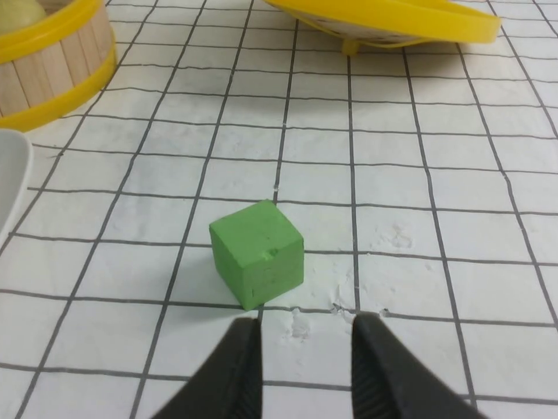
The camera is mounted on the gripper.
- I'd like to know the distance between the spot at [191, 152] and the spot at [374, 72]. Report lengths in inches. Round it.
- About 7 in, straight-line.
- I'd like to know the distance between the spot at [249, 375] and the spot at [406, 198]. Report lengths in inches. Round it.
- About 10 in, straight-line.
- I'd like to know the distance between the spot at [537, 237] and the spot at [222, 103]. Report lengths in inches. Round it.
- About 9 in, straight-line.
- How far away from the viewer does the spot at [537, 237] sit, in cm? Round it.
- I'd say 30 cm.
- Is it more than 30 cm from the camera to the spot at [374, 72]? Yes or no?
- Yes.
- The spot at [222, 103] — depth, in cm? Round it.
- Depth: 40 cm.
